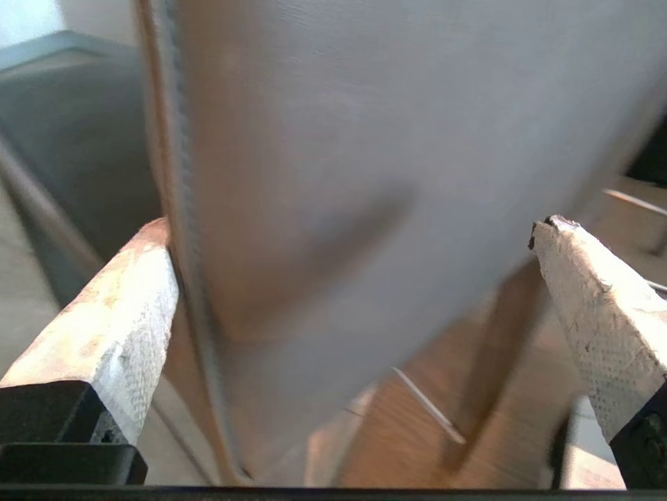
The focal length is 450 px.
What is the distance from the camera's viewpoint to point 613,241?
1.292 metres

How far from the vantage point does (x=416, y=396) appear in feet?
2.810

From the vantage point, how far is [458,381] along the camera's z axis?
89.2cm

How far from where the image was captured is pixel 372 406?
0.841 meters

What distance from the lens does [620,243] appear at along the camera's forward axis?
4.223 ft

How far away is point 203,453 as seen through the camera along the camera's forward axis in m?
0.752

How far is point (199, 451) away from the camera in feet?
2.477
